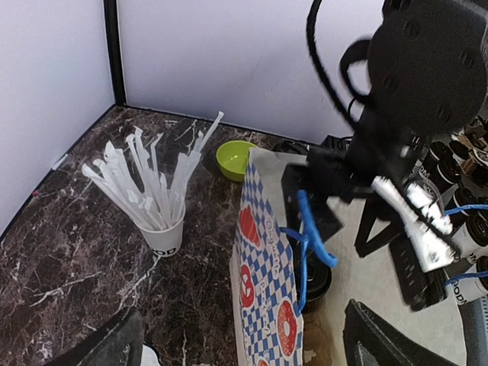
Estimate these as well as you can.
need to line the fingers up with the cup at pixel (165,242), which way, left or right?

Left.

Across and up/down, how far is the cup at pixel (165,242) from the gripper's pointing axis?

Left: 12.2 cm, down: 16.6 cm.

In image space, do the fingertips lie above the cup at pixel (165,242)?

No.

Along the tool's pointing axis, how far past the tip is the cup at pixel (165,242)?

~27.2 cm.

